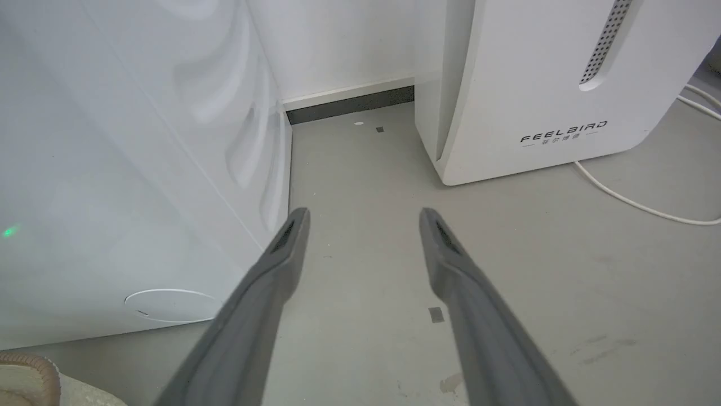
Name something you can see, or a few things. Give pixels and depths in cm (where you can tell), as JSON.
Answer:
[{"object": "white cable", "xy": [637, 205]}, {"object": "white FEELBIRD appliance", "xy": [534, 85], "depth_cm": 35.6}]

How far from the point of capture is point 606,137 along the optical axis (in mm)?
456

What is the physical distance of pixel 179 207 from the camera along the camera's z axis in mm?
217

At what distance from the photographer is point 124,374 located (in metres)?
0.378

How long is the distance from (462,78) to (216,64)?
1.022 ft

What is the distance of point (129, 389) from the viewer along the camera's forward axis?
1.195 ft

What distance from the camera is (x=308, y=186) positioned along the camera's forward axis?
59.4 cm

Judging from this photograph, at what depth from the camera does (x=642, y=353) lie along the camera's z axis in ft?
1.036

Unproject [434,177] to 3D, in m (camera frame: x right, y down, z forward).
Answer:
(0.149, -0.045, 0.549)

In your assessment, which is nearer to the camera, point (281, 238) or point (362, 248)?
point (281, 238)

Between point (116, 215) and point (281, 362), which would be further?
point (281, 362)

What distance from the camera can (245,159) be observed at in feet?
1.227

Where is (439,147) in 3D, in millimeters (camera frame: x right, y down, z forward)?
(139, -92, 480)

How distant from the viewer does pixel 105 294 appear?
0.974 feet

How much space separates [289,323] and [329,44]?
22.68 inches

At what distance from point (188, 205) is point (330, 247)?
28.2 centimetres

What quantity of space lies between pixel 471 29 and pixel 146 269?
16.92 inches

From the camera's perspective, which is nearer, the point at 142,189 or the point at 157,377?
the point at 142,189
